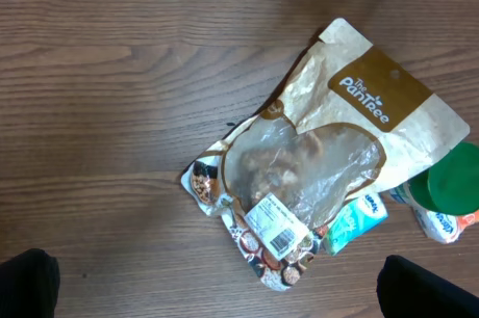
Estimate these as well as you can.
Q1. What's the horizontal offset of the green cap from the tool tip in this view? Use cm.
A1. Right by 20.2 cm

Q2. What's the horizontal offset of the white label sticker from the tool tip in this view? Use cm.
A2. Right by 5.6 cm

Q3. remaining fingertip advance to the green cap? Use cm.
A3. 17.4 cm

